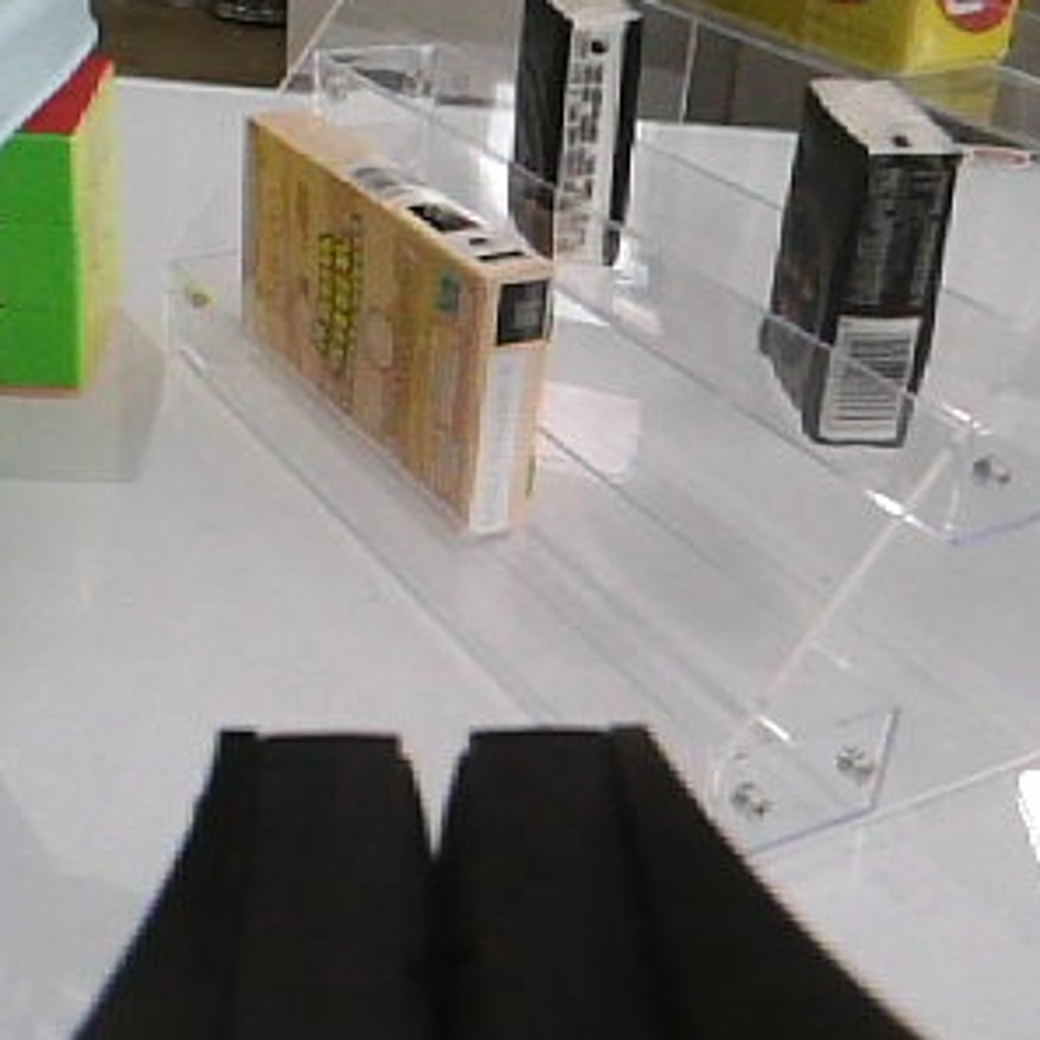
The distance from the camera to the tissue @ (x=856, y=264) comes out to 38 cm.
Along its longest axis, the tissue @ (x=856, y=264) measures 8 cm.
